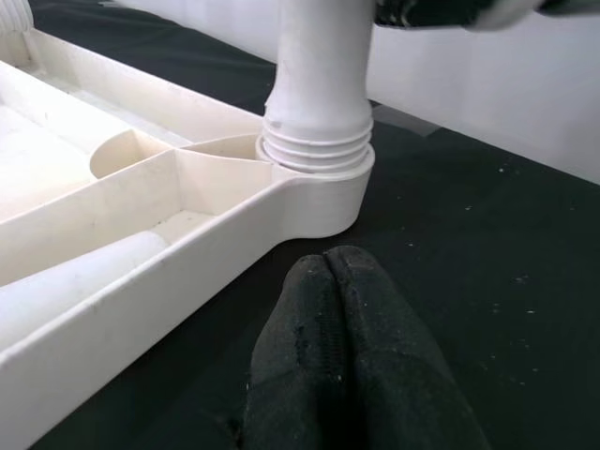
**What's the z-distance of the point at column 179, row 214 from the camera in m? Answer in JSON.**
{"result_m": 0.211}

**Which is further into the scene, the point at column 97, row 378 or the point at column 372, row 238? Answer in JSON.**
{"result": "point at column 372, row 238"}

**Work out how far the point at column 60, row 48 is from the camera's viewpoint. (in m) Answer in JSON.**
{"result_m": 0.335}

